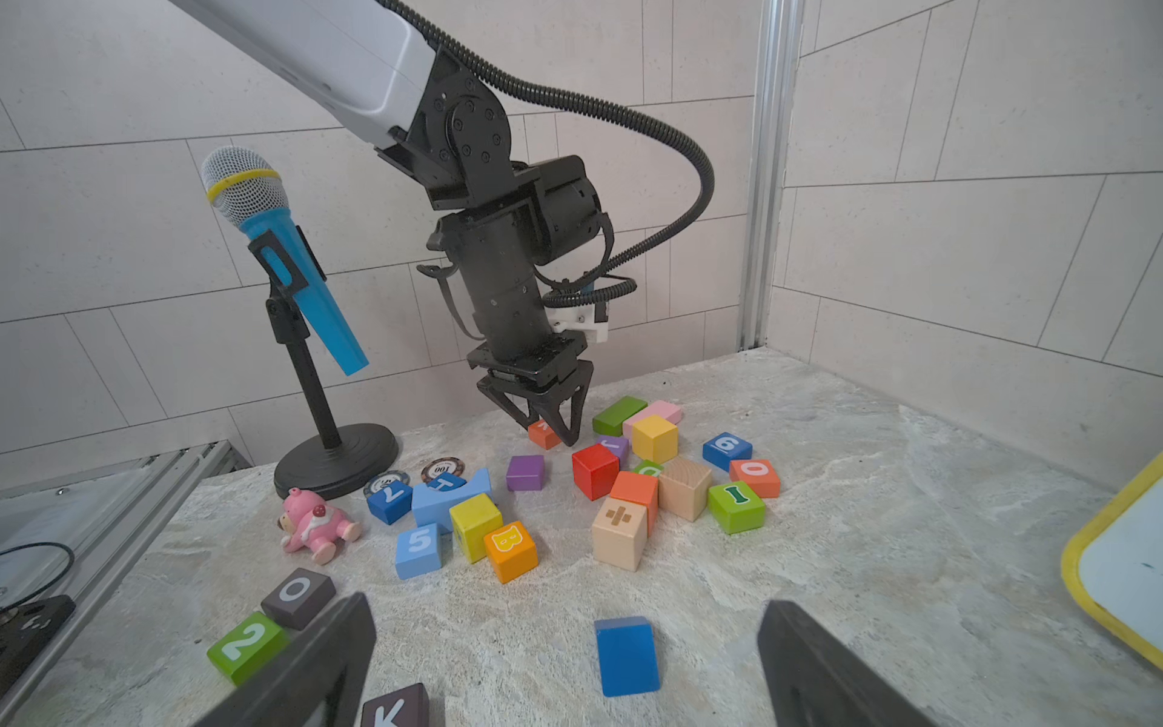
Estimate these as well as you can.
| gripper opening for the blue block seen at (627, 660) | 3.1 centimetres |
